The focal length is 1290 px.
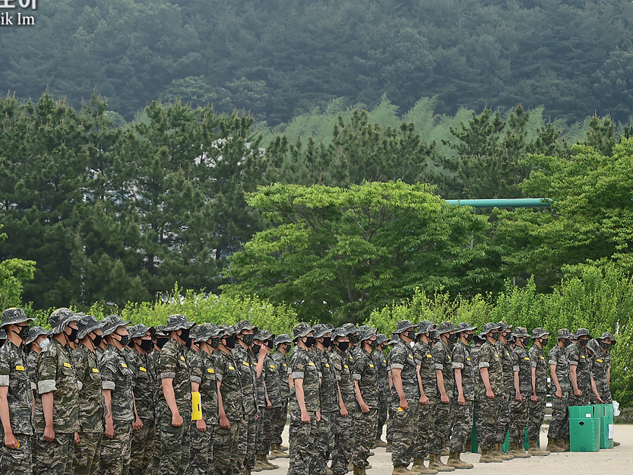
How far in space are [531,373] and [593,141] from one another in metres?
40.7

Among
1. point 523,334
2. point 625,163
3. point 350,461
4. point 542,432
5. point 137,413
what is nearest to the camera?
point 137,413

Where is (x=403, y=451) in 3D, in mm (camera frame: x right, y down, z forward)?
(1326, 3251, 19563)

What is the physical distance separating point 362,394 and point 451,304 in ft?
75.9

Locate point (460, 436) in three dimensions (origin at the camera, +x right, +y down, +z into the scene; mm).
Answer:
(2370, 3268, 21169)

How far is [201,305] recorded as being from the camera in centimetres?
4138

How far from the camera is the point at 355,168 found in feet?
215

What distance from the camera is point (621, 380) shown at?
108 ft

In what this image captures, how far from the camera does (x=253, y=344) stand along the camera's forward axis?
21.1m

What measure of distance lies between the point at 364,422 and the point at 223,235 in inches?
1749

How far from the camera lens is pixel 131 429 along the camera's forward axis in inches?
538

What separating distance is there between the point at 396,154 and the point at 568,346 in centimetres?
4188

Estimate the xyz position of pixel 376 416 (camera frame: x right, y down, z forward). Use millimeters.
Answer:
(867, 2578, 18624)

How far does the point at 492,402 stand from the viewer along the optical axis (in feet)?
73.5

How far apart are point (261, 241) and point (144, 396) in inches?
1464

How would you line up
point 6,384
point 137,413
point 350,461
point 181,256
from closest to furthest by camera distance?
point 6,384 < point 137,413 < point 350,461 < point 181,256

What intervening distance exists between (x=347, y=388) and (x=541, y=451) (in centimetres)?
757

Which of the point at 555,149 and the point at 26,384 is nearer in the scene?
the point at 26,384

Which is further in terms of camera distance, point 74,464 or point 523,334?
point 523,334

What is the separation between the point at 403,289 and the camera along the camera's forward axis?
48462 millimetres

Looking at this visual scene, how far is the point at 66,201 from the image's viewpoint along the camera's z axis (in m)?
59.1

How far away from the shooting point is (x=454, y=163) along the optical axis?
65998 mm
